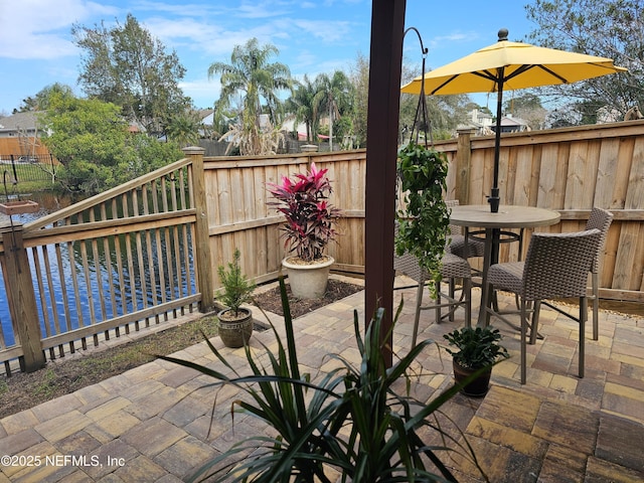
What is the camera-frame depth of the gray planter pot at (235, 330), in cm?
279.5
